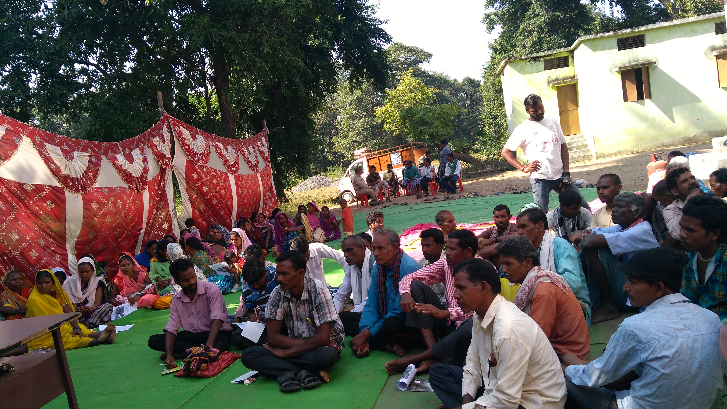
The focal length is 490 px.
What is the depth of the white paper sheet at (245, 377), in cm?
384.8
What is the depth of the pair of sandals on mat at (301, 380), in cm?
358.4
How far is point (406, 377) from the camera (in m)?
3.357
